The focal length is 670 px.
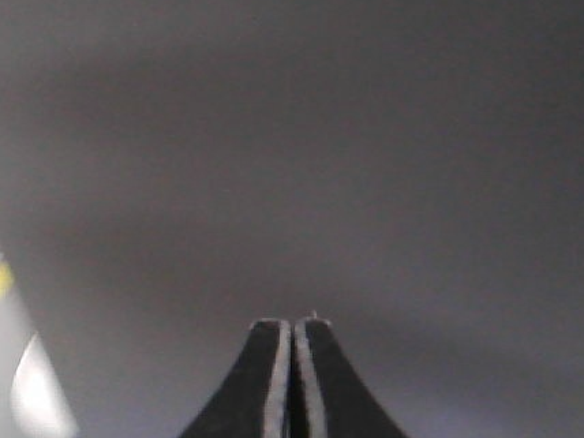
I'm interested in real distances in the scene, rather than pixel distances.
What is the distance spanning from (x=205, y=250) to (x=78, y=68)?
0.438 ft

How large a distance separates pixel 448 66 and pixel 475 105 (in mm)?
20

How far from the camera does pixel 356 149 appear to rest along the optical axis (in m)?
0.309

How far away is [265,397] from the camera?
3.56 inches

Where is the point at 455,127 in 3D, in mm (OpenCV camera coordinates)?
(67, -37, 275)

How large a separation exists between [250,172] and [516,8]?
0.163 m

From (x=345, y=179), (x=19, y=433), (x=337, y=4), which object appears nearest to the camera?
(x=337, y=4)

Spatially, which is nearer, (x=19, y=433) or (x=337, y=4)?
(x=337, y=4)

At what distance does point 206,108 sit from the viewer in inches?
13.24

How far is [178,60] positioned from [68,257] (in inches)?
8.90

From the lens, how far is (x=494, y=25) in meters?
0.239

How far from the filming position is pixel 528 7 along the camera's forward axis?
0.774 ft

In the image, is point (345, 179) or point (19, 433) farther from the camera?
point (19, 433)

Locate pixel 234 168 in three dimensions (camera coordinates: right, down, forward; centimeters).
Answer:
(-3.0, -2.7, 35.8)

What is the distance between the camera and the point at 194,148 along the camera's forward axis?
1.186ft

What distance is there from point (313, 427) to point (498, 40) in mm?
196

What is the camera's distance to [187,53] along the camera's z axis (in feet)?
1.041

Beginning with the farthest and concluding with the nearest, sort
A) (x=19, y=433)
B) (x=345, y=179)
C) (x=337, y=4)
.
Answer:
1. (x=19, y=433)
2. (x=345, y=179)
3. (x=337, y=4)

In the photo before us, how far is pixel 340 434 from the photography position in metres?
0.082

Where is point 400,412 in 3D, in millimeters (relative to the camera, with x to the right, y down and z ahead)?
(83, 148, 520)

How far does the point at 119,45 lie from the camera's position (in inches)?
12.96

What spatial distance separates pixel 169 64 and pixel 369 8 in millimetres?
113

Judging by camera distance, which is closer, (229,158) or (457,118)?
(457,118)
